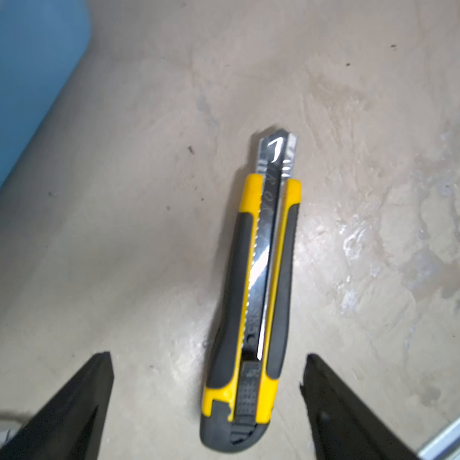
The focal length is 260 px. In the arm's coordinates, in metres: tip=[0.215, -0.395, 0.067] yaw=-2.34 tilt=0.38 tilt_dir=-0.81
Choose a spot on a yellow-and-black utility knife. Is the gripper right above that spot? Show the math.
Yellow-and-black utility knife: at (249, 347)
Spot straight below the gripper: (202, 309)
Gap right in the picture ≈ 0.024 m
Gap up in the picture ≈ -0.013 m
Picture right, in the arm's axes = (cos(yaw), sin(yaw)) = (cos(-2.34), sin(-2.34)) = (-0.696, -0.718)
Picture up, in the arm's axes = (-sin(yaw), cos(yaw)) = (0.718, -0.696)
Move = gap right × picture right + gap up × picture up = 0.024 × (-0.696, -0.718) + (-0.013) × (0.718, -0.696) = (-0.026, -0.008) m
New position = tip + move = (0.215, -0.395) + (-0.026, -0.008) = (0.189, -0.403) m
Length of the move = √((-0.026)² + (-0.008)²) = 0.027 m
Lined up (within 0.02 m)? 0.027 ≥ 0.02, so no
